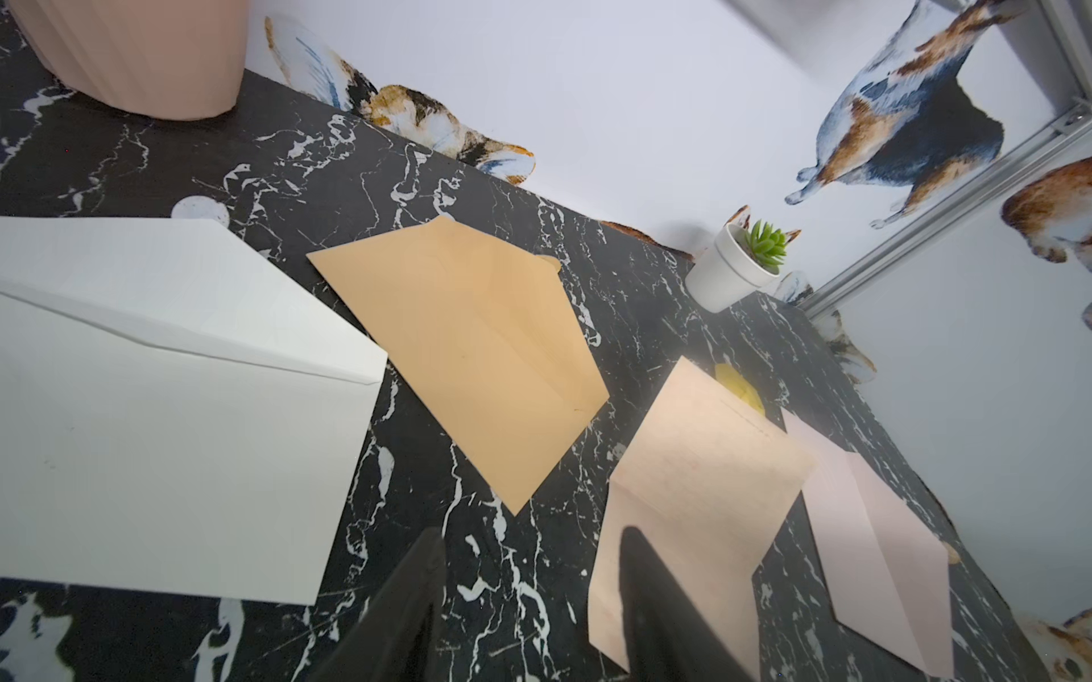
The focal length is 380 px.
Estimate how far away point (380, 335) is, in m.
0.26
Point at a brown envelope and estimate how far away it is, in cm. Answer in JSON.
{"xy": [460, 304], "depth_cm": 30.7}
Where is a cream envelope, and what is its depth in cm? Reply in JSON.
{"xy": [191, 387], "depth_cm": 18.9}
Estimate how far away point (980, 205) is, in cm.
57.5
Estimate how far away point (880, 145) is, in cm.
52.0
